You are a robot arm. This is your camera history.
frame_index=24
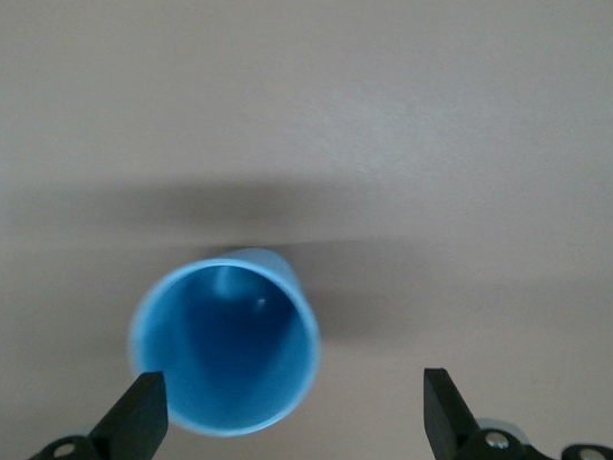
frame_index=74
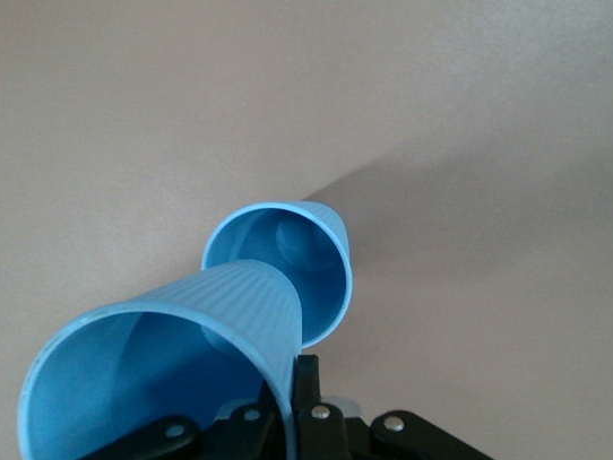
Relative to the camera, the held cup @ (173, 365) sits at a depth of 198 mm.
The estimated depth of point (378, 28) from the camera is 300 mm.
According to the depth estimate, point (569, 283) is 310 mm from the camera.
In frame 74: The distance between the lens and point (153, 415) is 177 mm.
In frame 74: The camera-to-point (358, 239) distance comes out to 335 mm.
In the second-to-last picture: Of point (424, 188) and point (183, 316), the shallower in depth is point (183, 316).
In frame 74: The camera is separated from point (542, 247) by 309 mm.
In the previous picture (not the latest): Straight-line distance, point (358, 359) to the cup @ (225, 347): 98 mm.
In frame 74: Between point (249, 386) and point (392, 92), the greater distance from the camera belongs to point (392, 92).
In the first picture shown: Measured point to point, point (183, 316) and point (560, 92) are 283 mm apart.
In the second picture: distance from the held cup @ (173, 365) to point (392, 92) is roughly 227 mm
